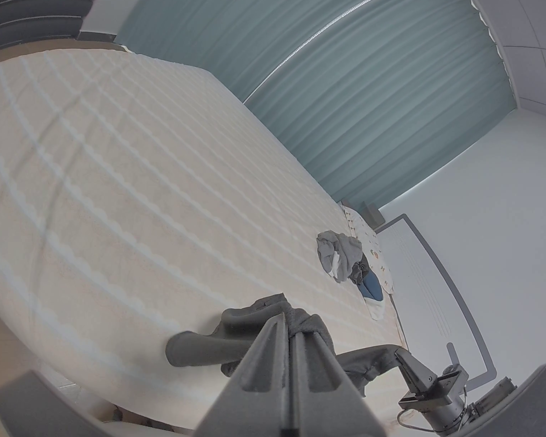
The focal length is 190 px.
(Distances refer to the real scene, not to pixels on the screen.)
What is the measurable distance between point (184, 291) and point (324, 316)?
39.3 cm

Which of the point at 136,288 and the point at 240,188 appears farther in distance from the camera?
the point at 240,188

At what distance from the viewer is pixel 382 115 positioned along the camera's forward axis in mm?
1327

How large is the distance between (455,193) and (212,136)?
6.186 feet

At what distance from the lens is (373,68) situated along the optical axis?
1.121 metres

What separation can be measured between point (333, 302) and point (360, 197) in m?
1.519

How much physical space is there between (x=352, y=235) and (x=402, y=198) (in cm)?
94.1

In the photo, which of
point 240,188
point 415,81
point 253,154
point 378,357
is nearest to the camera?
point 378,357

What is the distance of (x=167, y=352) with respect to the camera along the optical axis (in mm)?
186

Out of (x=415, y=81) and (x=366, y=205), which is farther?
(x=366, y=205)

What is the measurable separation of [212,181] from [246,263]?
22.4 cm

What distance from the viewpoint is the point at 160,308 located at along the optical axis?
218 mm

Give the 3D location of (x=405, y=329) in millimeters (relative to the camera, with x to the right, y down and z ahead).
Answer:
(818, 698, 877)

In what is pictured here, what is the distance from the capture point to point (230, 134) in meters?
0.709

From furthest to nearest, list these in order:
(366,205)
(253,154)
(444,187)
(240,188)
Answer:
(366,205)
(444,187)
(253,154)
(240,188)

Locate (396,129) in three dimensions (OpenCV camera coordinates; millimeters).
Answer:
(1094, -817, 1365)

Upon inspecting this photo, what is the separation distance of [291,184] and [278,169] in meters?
0.099

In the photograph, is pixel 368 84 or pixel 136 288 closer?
pixel 136 288

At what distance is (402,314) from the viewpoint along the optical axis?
0.958 metres

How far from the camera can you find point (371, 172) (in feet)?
5.388

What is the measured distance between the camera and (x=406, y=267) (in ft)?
3.813

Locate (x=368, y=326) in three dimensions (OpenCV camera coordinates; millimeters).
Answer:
(390, 450, 639)

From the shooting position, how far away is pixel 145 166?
326 millimetres
